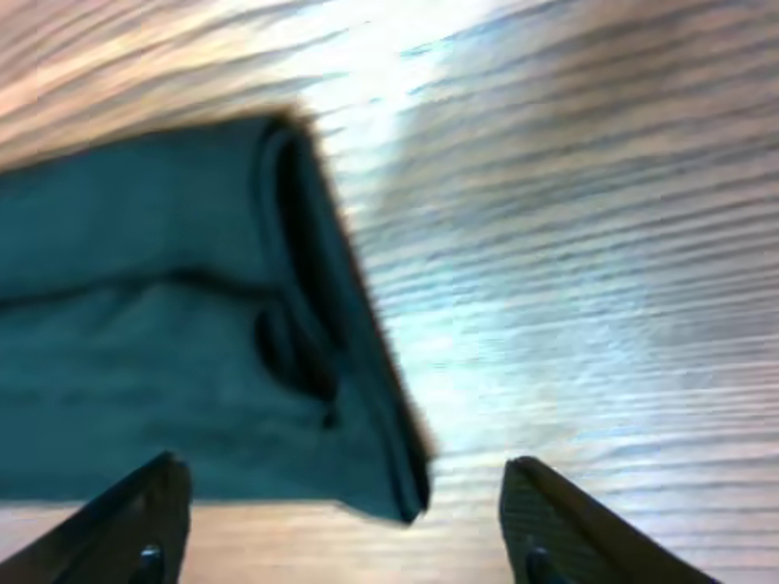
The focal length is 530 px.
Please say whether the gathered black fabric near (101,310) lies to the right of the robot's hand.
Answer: no
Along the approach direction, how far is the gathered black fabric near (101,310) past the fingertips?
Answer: approximately 10.3 cm
